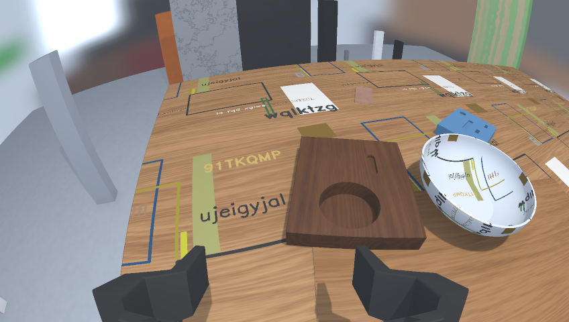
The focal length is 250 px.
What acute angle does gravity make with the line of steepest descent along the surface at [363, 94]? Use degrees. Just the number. 90
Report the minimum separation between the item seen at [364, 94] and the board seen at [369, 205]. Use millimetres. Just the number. 139
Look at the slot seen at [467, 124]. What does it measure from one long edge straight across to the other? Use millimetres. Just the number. 8
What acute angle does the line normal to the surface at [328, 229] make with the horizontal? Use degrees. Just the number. 90
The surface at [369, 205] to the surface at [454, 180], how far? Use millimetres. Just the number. 119
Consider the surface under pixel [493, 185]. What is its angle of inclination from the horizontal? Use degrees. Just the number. 31
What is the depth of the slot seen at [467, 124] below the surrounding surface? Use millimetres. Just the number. 3
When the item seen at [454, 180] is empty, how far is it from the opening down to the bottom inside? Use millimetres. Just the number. 38
